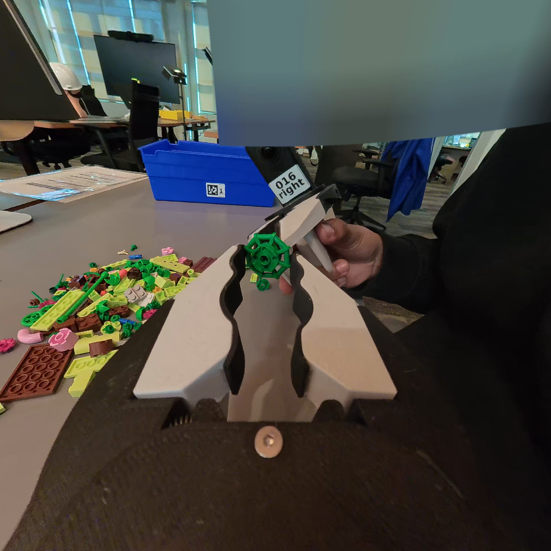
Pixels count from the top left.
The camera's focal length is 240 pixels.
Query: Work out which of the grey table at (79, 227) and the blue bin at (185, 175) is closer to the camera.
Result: The nearer one is the grey table.
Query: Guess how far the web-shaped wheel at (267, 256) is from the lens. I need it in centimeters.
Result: Maybe 14cm.
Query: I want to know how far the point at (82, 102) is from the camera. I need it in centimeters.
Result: That's 279cm.
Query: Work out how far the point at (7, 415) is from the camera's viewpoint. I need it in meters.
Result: Maybe 0.15m.
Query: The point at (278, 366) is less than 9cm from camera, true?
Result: No
